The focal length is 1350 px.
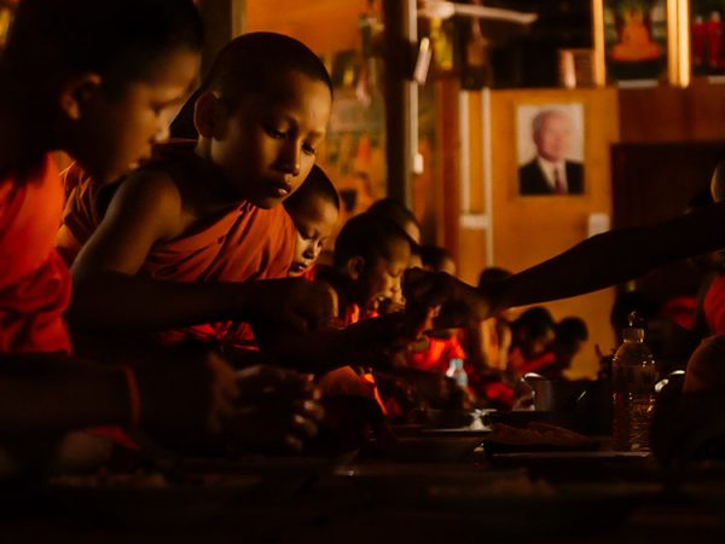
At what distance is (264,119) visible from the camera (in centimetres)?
266

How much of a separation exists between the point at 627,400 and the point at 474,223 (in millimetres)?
7846

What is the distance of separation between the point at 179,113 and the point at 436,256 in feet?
9.52

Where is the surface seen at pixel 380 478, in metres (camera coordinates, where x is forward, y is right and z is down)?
(1.73, 0.02, 0.26)

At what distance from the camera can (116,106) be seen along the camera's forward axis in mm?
1632

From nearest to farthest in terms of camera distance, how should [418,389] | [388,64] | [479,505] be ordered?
[479,505], [418,389], [388,64]

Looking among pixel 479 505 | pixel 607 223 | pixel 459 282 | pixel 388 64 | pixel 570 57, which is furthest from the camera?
pixel 570 57

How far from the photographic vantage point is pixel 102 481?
151 centimetres

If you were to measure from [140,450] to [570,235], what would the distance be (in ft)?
28.7

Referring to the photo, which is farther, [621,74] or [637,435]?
[621,74]

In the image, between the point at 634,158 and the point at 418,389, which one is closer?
the point at 418,389

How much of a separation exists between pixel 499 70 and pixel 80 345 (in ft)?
49.1

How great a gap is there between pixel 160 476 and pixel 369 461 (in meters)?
1.00

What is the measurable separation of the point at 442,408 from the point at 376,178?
356 inches

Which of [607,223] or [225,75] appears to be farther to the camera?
[607,223]

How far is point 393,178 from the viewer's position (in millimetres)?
8718

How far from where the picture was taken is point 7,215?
1.71 metres

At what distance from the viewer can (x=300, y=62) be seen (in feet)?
8.96

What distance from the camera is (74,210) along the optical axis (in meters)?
2.98

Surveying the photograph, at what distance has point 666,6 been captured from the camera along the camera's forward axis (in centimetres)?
1124

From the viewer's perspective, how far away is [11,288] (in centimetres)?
181

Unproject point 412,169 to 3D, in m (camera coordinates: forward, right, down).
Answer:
(8.99, 0.34, -0.68)

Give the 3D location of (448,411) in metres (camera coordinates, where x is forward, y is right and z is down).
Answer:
(3.16, 0.20, 0.33)
